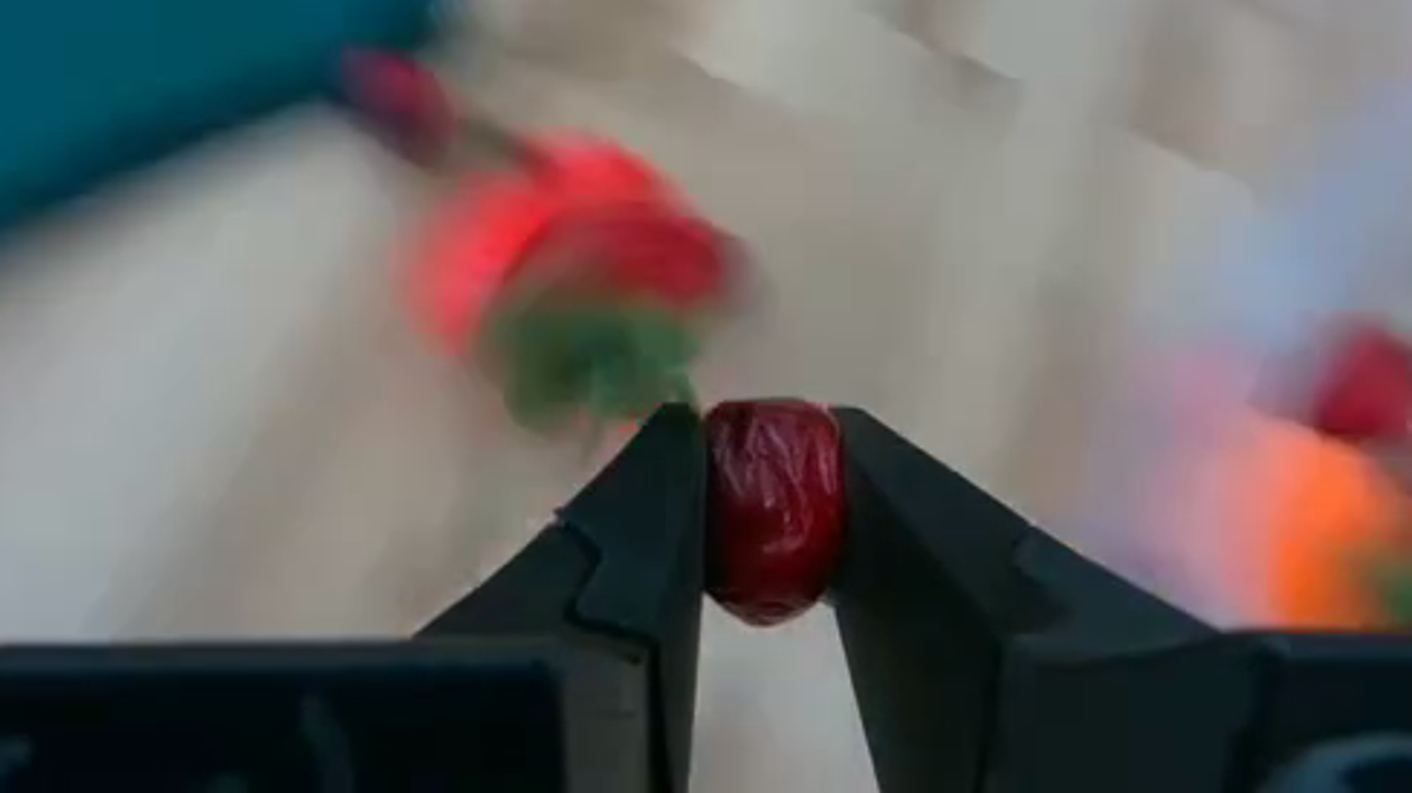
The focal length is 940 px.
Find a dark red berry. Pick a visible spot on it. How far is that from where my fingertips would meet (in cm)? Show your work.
Where the fingertips would meet: at (760, 448), depth ≈ 11.0 cm
Dark red berry: at (771, 510), depth ≈ 9.0 cm
Ahead = object depth - fingertip depth = 9.0 - 11.0 = -2.0 cm
Right of the fingertips ≈ -0.1 cm
Down from the fingertips ≈ 0.3 cm
Distance = sqrt(ahead^2 + right^2 + down^2) = sqrt((-2.0)^2 + (-0.1)^2 + 0.3^2) = 2.0 cm
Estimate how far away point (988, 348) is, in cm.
24.5
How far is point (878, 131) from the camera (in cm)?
27.0
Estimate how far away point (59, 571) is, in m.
0.193
